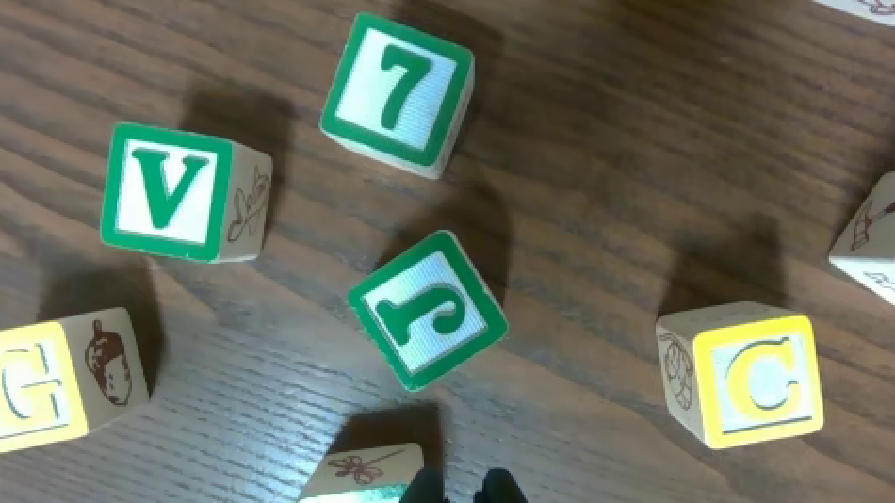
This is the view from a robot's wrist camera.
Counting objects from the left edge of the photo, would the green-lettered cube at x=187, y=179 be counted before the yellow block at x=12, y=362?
No
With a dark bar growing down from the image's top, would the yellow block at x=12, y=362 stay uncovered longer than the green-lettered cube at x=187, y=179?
Yes
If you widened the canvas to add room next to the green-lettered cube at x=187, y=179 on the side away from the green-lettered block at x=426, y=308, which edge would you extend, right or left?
Left
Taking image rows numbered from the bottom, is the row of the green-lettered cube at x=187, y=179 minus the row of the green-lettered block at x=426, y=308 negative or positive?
Positive
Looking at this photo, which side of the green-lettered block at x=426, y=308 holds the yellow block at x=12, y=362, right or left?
Left
